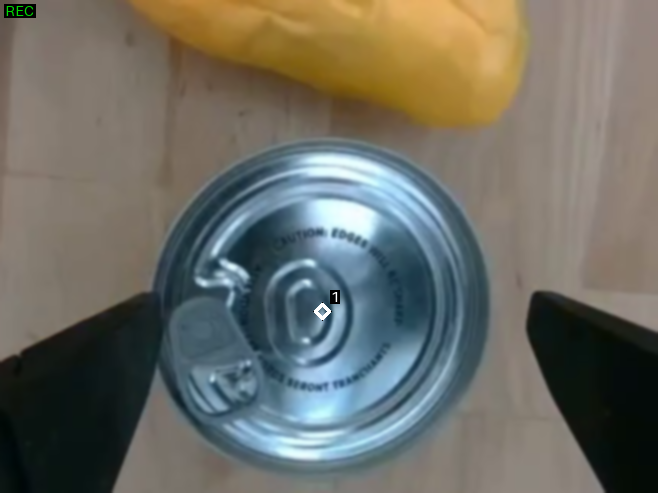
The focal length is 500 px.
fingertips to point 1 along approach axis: 13 mm
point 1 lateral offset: left: 4 mm
